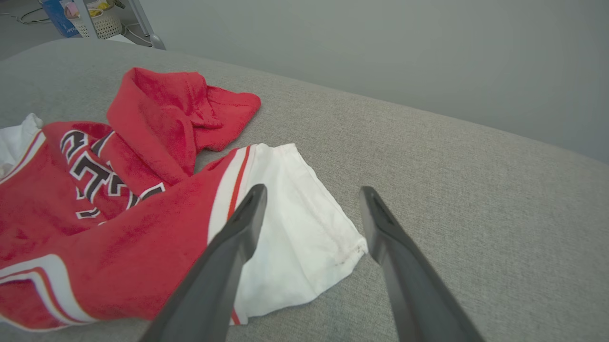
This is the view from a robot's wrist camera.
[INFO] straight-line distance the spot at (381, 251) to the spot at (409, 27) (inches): 17.4
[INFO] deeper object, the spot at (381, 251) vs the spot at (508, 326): spot at (508, 326)
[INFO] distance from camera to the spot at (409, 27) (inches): 15.5
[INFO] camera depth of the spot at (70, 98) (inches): 11.8
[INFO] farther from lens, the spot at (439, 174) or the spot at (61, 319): spot at (439, 174)
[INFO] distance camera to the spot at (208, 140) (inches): 9.2
